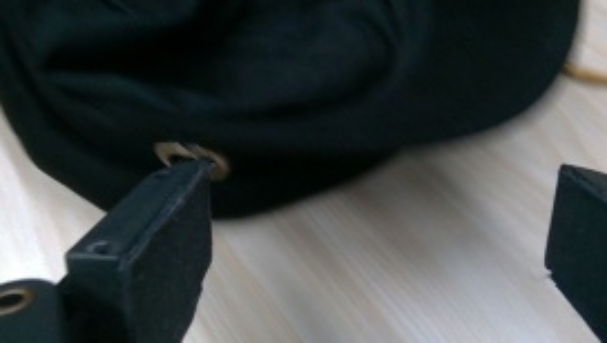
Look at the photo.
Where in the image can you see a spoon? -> No spoon in this image
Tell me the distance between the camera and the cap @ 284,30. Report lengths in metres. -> 0.216
